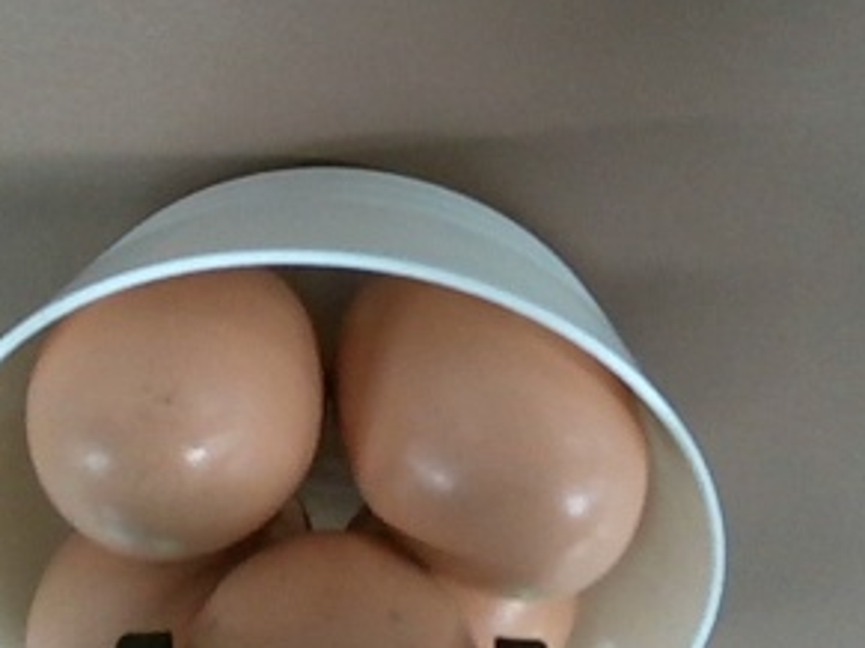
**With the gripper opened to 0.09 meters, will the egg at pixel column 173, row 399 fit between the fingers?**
yes

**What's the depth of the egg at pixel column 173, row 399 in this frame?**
153 millimeters

